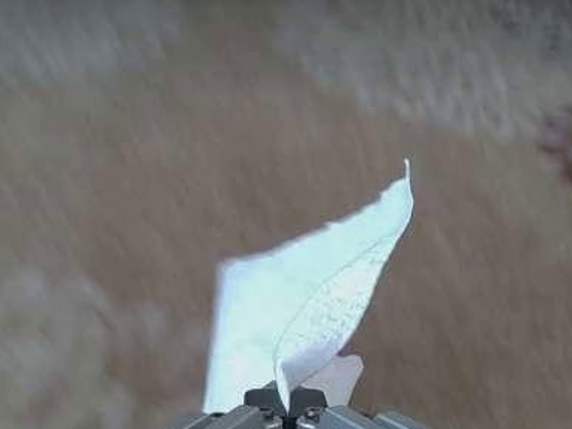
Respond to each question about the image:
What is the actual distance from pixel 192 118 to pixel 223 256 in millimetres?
189

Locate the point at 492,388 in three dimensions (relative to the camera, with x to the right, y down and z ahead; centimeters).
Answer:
(12.6, 10.6, 35.3)

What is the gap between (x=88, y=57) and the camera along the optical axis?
2.071 feet

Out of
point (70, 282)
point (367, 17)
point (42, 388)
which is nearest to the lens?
point (42, 388)

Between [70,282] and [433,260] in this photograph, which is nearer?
[70,282]

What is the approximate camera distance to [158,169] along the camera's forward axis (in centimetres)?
48.7

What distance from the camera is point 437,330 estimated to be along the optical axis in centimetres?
38.6

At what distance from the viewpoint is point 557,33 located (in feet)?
2.718

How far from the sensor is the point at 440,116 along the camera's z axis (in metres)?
0.614

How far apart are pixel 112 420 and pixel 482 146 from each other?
16.89 inches

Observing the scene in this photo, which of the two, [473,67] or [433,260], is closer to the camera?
[433,260]

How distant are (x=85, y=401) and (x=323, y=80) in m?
0.443

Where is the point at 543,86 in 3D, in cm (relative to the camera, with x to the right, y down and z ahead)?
(29.3, -14.5, 69.3)

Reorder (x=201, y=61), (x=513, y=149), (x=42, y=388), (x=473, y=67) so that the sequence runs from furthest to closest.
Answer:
(x=473, y=67) > (x=201, y=61) > (x=513, y=149) > (x=42, y=388)

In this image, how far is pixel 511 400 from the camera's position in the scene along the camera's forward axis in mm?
349

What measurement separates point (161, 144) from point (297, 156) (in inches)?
4.79

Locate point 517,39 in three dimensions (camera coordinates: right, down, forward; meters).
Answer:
(0.303, -0.228, 0.799)

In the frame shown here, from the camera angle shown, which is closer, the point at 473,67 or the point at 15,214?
the point at 15,214

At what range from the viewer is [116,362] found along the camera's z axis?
33.4 cm

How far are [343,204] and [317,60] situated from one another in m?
0.263

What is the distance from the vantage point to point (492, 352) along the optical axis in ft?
1.233

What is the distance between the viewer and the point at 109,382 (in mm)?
324

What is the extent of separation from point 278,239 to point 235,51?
1.050 feet
